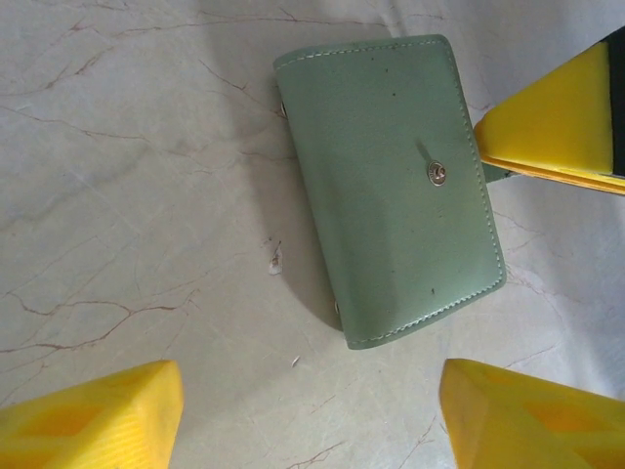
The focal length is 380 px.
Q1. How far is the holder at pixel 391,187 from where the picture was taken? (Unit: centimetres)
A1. Looks like 13.5 centimetres.

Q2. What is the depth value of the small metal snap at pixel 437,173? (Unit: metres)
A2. Depth: 0.142 metres.

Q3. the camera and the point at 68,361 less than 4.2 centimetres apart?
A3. no

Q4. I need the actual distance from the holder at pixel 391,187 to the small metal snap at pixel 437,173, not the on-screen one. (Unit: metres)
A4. Roughly 0.021 metres in a straight line.

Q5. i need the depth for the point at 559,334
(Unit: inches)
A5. It's 9.5 inches away.

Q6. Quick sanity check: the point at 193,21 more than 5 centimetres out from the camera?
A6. yes

